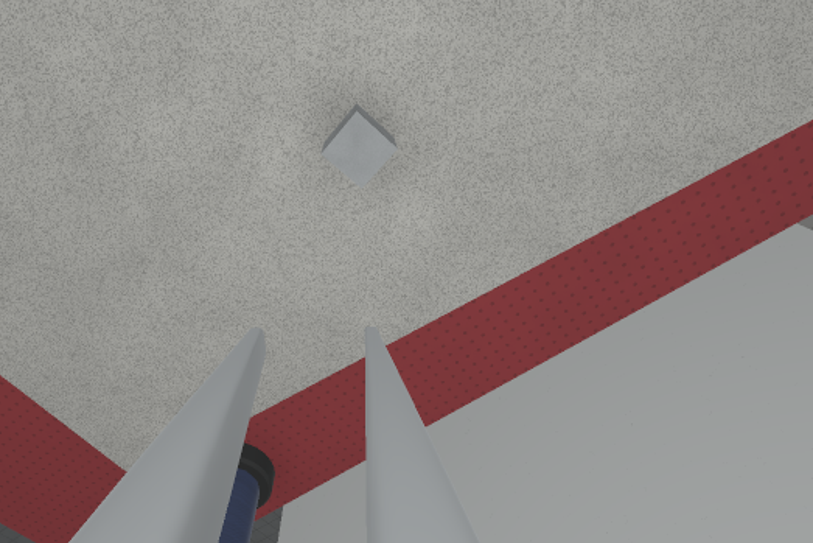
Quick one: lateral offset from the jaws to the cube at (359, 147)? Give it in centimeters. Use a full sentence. Centering the tool tip on the cube at (359, 147) calls for a sideways translation of 1.1 centimeters to the right.
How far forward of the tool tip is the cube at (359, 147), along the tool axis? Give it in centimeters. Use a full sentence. The axial distance from the jaws to the cube at (359, 147) is 19.7 centimeters.
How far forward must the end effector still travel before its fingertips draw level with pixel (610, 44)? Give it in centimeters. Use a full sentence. Moving straight along its axis, the tool tip reaches the level of pixel (610, 44) after 23.4 centimeters.
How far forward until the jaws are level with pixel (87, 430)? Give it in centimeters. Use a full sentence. Along the gripper's pointing direction, pixel (87, 430) lies ahead of the fingertips by 22.5 centimeters.
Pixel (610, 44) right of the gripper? yes
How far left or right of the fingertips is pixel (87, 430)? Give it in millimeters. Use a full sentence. The side-to-side move that centers the gripper on pixel (87, 430) is 255 millimeters to the left.
